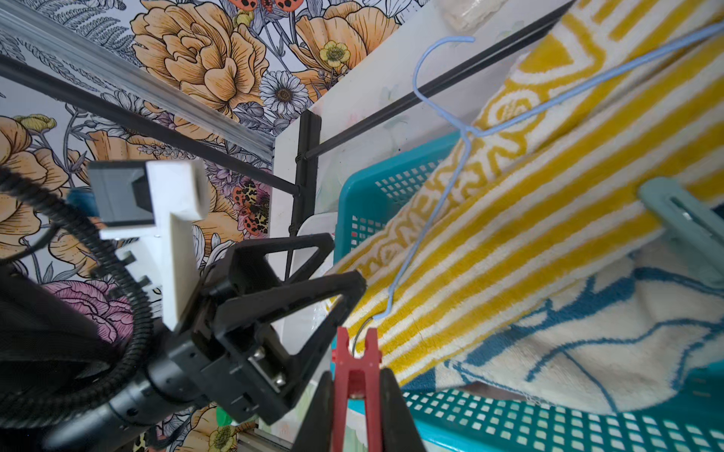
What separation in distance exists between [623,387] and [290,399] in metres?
0.213

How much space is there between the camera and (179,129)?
0.633m

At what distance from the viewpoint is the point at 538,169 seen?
15.6cm

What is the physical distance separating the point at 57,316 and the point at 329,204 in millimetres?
415

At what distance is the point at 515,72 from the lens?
19.5 centimetres

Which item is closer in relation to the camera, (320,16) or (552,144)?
(552,144)

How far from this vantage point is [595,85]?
15.7cm

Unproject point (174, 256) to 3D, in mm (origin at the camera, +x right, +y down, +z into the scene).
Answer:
(-98, 10, 137)

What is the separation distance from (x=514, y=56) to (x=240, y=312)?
42.4 centimetres

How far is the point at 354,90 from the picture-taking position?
1.791ft

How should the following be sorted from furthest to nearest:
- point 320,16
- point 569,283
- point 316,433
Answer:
1. point 320,16
2. point 569,283
3. point 316,433

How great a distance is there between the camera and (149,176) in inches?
4.99

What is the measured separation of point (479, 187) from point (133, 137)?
27.75 inches

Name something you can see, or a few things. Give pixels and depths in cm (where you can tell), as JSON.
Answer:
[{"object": "red clothespin", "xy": [368, 365], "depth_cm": 8.7}, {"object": "mint clothespin", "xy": [681, 219]}]

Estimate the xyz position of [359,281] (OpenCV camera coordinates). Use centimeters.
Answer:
(0.2, 2.6, 15.7)

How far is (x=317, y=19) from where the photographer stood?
491 millimetres

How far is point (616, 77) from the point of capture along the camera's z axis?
151 mm

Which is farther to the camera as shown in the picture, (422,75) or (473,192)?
(422,75)
